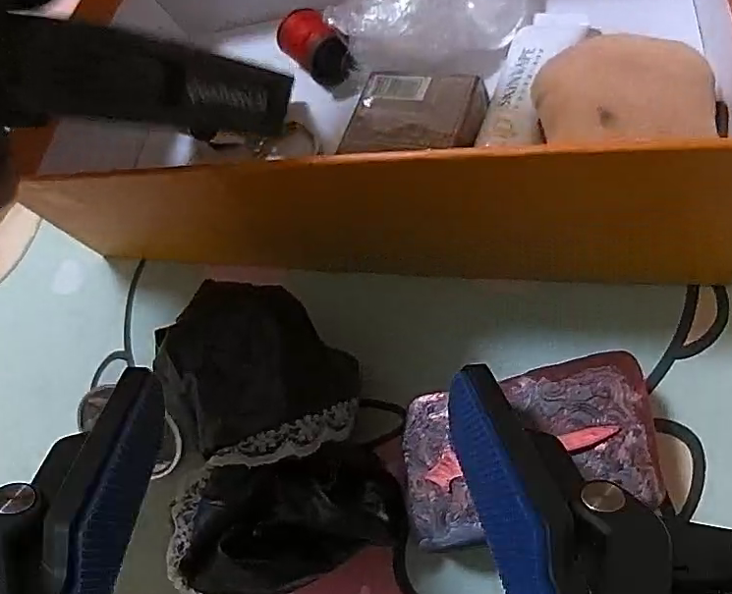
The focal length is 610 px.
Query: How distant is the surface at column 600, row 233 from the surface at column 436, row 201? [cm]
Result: Roughly 4.0 cm
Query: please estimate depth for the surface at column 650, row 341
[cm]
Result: Roughly 14.9 cm
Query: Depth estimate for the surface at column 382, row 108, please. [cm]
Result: Roughly 18.6 cm
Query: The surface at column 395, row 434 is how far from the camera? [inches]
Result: Roughly 6.6 in
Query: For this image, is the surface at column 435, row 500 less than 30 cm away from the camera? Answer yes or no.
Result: Yes
